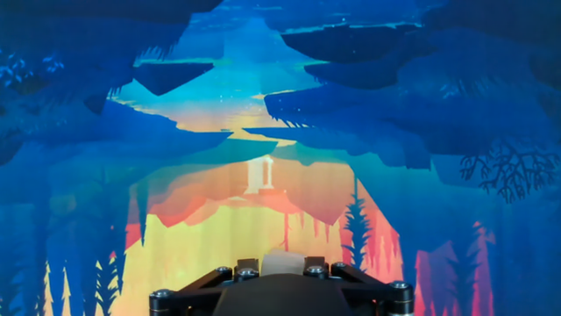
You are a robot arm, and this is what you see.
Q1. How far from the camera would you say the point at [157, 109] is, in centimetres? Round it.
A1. 34 centimetres

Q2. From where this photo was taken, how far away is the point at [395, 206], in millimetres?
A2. 326 millimetres

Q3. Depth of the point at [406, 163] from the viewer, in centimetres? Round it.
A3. 33 centimetres

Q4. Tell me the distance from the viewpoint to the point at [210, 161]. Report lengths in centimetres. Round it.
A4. 33 centimetres

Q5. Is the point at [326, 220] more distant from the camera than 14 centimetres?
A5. yes

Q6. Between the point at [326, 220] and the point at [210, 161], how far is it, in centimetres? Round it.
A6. 11 centimetres

